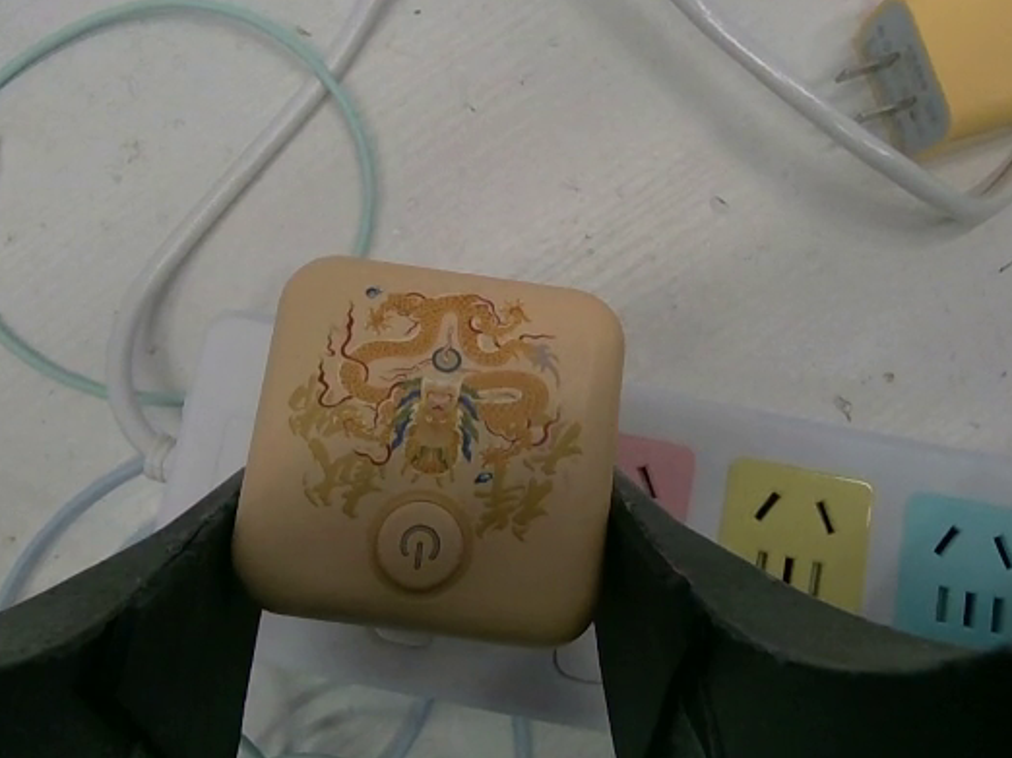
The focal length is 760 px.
Does the beige cube plug fit in 3 cm of space side to side? Return a boolean. False
Of the white power strip and the beige cube plug, which lies nearer to the camera? The beige cube plug.
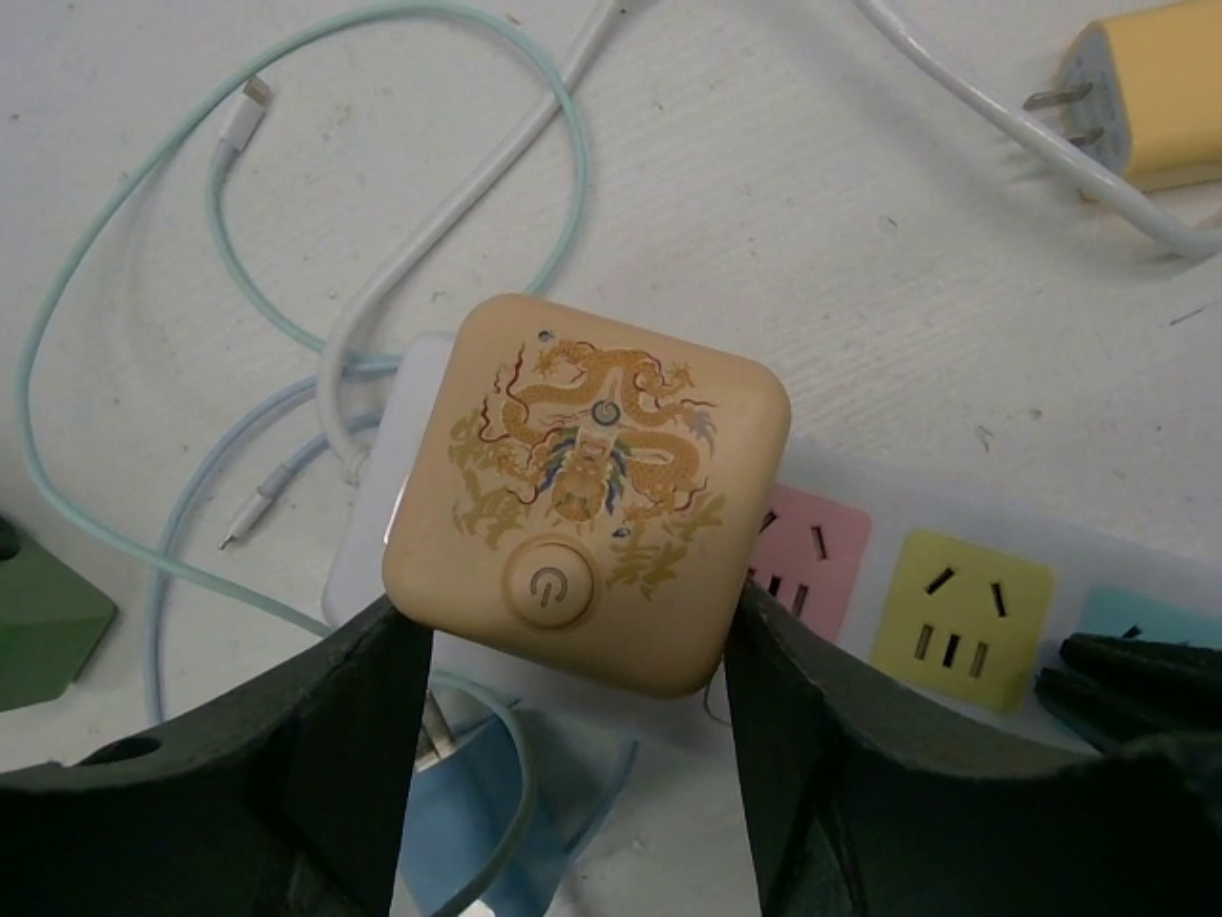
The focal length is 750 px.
Of the beige cube plug and the white power strip seen at x=944, y=587, which lies nearer to the camera? The beige cube plug.
